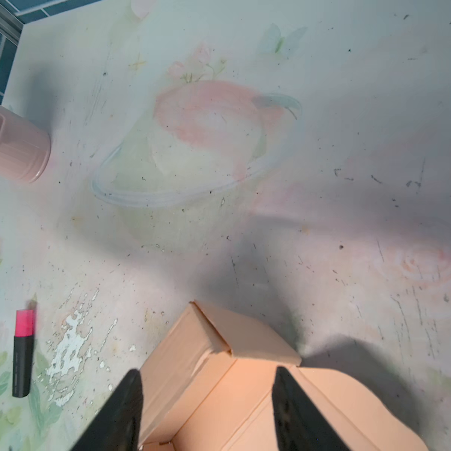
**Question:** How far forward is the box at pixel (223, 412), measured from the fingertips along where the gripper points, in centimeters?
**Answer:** The box at pixel (223, 412) is 7.7 cm ahead.

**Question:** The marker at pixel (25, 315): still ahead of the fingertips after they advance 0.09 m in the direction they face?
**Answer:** Yes

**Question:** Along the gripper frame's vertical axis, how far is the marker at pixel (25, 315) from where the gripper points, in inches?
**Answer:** It's 6.5 in down in the gripper's frame.

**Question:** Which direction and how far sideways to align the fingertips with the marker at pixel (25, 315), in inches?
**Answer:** Roughly 9.8 in left.

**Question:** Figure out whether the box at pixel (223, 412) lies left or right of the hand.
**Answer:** From what I can see, right.

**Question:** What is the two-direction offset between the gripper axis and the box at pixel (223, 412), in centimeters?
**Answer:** The gripper should go 1.9 cm right and 15.1 cm down.

